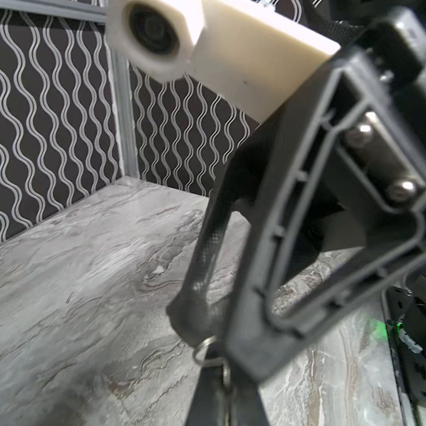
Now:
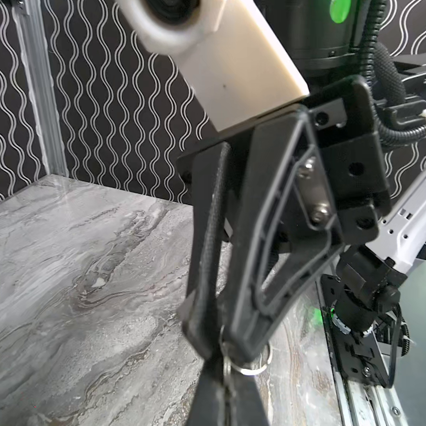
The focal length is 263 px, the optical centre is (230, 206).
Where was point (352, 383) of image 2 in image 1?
[423, 409]
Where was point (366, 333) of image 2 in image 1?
out of view
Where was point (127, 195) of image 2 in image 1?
[188, 195]
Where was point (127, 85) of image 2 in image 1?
[192, 94]
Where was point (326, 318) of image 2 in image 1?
[392, 333]
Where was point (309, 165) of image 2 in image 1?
moved
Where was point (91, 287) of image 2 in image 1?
[152, 272]
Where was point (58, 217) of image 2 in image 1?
[129, 211]
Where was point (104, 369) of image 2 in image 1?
[158, 346]
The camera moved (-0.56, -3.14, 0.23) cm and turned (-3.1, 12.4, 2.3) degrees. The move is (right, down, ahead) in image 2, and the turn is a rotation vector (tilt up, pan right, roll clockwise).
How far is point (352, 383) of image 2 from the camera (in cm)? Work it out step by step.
Match in image 1: (423, 409)
Lens distortion: small, but non-square pixels can throw off triangulation
Depth ≈ 38.2 cm
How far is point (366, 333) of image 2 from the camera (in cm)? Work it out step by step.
Match in image 1: out of view, so can't triangulate
Depth ≈ 41.9 cm
